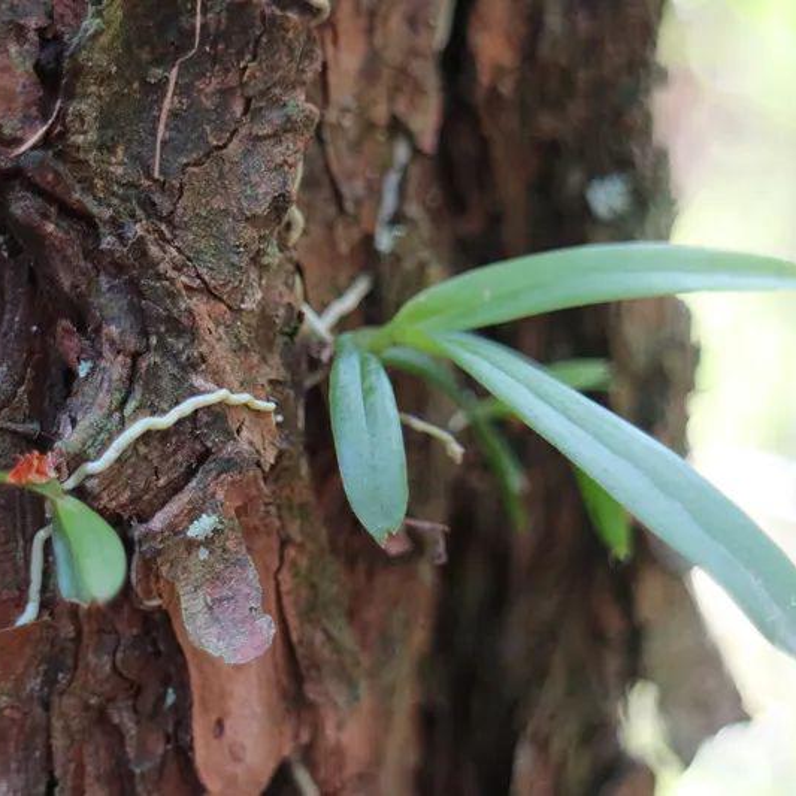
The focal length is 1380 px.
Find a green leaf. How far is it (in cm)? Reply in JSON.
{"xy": [589, 283], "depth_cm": 19.8}
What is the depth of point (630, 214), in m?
0.23
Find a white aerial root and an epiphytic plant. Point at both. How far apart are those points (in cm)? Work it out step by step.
White aerial root: pixel (160, 426), depth ≈ 18.1 cm
Epiphytic plant: pixel (565, 414), depth ≈ 18.5 cm
Gap across the image ≈ 5.4 cm
Depth gap = 18.5 − 18.1 = 0.4 cm
Distance = √(gap across the image² + depth gap²) = √(5.4² + 0.4²) = 5.4 cm
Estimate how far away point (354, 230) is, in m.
0.22
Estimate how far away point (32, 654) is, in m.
0.20
